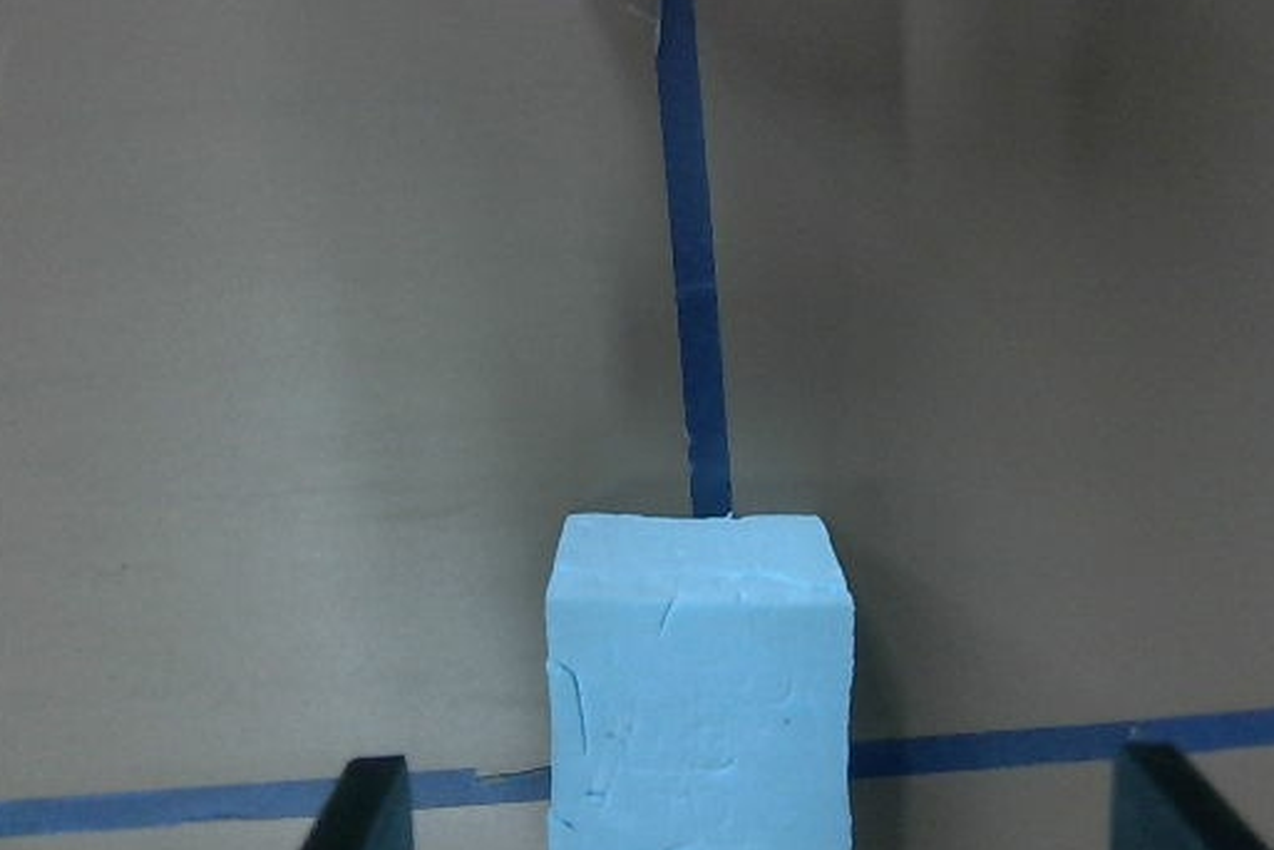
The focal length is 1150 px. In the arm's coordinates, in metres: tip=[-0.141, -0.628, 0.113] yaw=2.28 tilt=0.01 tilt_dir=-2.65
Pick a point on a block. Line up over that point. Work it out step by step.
Block: pixel (699, 632)
Going straight down, the gripper lands at: (731, 625)
Offset right in the picture ~ -0.006 m
Offset up in the picture ~ -0.001 m
Picture right, in the arm's axes = (cos(yaw), sin(yaw)) = (cos(2.28), sin(2.28)) = (-0.651, 0.759)
Picture up, in the arm's axes = (-sin(yaw), cos(yaw)) = (-0.759, -0.651)
Move = offset right * picture right + offset up * picture up = -0.006 * (-0.651, 0.759) + (-0.001) * (-0.759, -0.651) = (0.005, -0.004) m
New position = tip + move = (-0.141, -0.628) + (0.005, -0.004) = (-0.136, -0.632) m
Distance to move = sqrt(0.005**2 + (-0.004)**2) = 0.006 m
Lined up before moving (within 0.02 m)? 0.006 < 0.02, so yes
